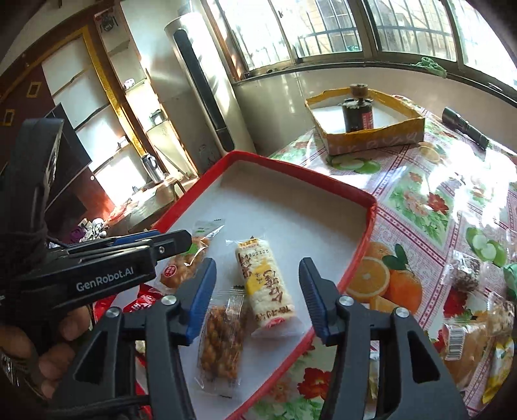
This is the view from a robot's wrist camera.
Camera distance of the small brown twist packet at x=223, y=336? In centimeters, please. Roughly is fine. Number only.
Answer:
14
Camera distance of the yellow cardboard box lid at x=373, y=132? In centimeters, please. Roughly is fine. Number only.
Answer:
23
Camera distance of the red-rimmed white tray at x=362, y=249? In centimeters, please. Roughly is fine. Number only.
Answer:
14
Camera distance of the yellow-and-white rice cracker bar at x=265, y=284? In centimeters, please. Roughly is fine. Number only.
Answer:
15
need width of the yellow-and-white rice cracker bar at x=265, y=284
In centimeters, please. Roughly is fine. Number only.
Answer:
3
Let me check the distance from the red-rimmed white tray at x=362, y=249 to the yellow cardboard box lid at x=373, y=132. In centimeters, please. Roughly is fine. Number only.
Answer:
19
